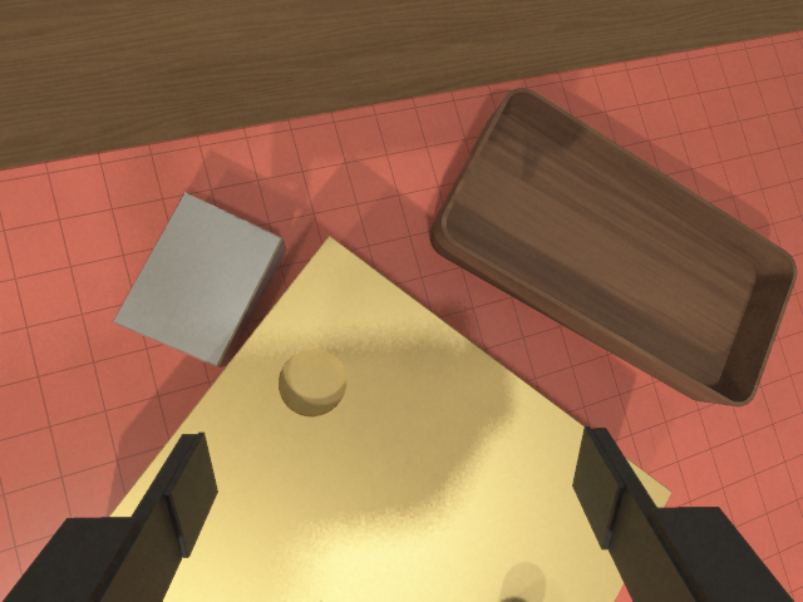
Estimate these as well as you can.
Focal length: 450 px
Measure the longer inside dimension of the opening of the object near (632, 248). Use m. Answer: 0.177
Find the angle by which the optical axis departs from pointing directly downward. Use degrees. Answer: 12
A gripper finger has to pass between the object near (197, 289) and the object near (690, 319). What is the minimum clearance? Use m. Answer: 0.070
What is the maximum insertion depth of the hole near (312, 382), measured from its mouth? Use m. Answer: 0.005
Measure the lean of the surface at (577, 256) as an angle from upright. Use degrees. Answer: 90
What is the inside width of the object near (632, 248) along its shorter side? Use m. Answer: 0.085
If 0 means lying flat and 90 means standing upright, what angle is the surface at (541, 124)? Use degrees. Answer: 89
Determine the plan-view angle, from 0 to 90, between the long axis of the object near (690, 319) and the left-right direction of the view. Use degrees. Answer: 28
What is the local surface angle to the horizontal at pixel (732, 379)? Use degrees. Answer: 90
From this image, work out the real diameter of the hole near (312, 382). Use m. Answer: 0.025
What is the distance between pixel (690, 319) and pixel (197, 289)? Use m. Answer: 0.251
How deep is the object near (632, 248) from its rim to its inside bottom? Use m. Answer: 0.021
